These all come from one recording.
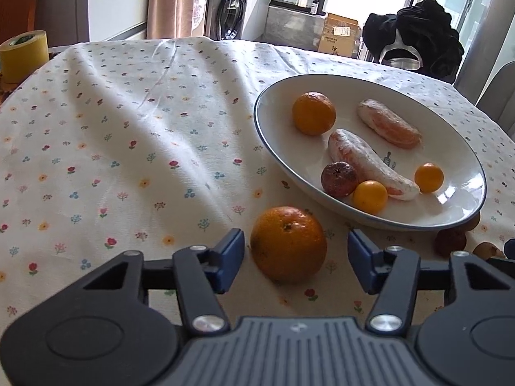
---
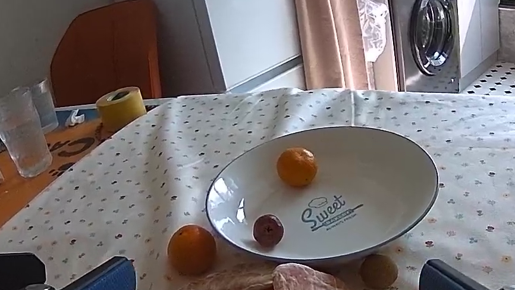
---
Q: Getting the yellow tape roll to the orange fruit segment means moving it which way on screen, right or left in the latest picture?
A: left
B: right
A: B
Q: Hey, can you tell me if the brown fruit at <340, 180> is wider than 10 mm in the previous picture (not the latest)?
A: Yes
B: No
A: A
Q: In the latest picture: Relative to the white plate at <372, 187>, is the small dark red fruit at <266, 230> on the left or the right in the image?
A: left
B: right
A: A
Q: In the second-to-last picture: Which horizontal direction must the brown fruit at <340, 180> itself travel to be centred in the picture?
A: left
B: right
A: A
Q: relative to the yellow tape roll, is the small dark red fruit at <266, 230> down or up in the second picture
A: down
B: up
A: A
